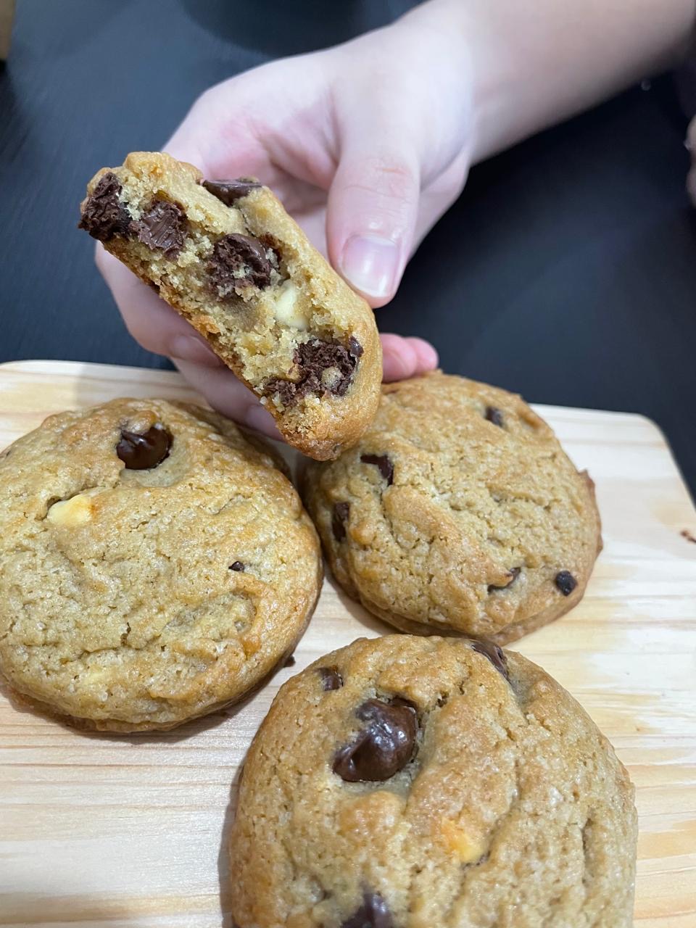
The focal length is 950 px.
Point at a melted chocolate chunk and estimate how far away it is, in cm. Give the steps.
Position in the image: (315, 370)
Endpoints: (269, 394), (351, 354)
Apparent size = sqrt((351 - 269)^2 + (394 - 354)^2) = 91 px
Physical size ≈ 1.9 cm
Distance = focal length * physical size / apparent size = 950 * 1.9 / 91 = 19.8 cm
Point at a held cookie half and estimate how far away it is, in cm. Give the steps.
Position in the image: (247, 291)
Endpoints: (125, 163), (370, 420)
Apparent size = sqrt((370 - 125)^2 + (420 - 163)^2) = 355 px
Physical size ≈ 7.4 cm
Distance = focal length * physical size / apparent size = 950 * 7.4 / 355 = 19.8 cm
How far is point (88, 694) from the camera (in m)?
0.19
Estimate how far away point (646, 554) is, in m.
0.26
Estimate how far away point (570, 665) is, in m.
0.23
